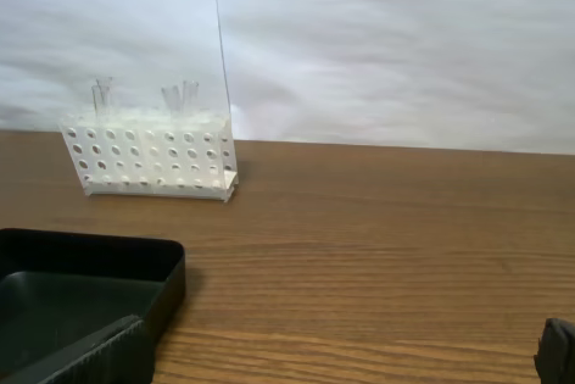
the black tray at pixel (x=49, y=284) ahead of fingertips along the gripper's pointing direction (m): 0.20
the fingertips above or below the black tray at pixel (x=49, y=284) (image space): below
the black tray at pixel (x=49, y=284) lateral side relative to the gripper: left
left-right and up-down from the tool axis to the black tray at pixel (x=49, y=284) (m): 0.26 left; 0.14 down
